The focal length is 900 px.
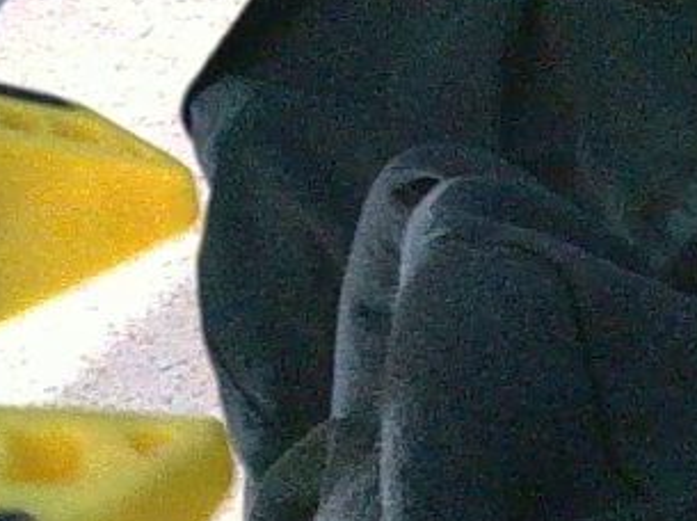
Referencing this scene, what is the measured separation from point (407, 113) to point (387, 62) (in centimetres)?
6.3

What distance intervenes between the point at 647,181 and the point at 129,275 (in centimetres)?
24.9

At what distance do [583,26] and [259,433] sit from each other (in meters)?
0.185

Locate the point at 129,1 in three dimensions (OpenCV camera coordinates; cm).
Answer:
(-11.9, -14.2, 50.5)

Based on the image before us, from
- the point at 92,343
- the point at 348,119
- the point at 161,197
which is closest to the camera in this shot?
the point at 161,197

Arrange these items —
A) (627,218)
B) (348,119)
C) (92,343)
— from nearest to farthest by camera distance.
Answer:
(627,218)
(348,119)
(92,343)

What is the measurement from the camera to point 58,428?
0.129 meters

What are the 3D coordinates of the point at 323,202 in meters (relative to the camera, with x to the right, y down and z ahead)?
(-0.009, -0.021, 0.336)

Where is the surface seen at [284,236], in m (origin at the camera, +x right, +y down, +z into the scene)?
(-0.023, -0.009, 0.340)

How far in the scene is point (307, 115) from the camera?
1.177 ft

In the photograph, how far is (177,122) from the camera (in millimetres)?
452

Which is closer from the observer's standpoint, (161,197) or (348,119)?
(161,197)

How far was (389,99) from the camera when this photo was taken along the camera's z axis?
338 mm

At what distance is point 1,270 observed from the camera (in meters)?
0.212

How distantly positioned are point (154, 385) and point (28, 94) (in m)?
0.211

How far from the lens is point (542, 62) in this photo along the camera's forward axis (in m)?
0.318

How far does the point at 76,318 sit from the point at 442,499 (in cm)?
37.8

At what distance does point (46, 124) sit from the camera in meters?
0.205

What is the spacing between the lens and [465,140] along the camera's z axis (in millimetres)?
307

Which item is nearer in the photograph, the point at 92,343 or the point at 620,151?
the point at 620,151

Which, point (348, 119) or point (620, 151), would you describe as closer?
point (620, 151)

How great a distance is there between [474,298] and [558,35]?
0.233m

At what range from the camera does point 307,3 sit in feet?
1.383
